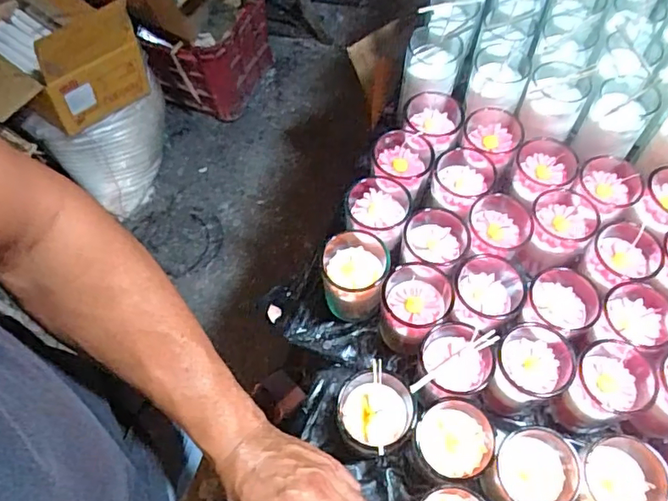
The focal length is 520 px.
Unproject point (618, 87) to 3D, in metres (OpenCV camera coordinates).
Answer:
(0.347, -0.197, 0.631)

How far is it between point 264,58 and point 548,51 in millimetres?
1234

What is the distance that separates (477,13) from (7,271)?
614 millimetres

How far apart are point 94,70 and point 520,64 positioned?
1.08 m

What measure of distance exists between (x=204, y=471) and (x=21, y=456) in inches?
41.20

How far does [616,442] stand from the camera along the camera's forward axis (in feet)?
1.51

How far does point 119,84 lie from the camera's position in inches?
54.00

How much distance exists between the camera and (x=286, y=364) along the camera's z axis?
125.9 cm

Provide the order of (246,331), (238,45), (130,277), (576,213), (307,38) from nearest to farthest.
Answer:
(130,277) < (576,213) < (246,331) < (238,45) < (307,38)

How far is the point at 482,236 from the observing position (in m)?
0.57

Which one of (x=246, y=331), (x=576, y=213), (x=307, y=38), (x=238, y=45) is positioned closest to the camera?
(x=576, y=213)

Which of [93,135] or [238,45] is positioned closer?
[93,135]

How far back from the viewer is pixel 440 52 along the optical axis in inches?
26.09

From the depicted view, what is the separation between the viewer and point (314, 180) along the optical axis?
61.46 inches

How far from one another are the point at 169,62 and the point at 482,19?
110.8cm

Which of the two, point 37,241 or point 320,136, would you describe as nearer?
point 37,241

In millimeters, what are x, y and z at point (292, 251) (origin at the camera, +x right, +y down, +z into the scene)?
(-118, 5, 1487)

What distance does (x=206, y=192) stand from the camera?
1.57m

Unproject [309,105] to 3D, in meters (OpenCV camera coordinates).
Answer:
(-0.076, -0.465, 1.712)

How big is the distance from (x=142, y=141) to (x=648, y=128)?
1300 mm

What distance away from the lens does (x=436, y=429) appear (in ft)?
1.56

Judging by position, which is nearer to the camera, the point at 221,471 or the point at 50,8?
the point at 221,471

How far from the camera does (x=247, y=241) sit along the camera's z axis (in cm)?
148.2
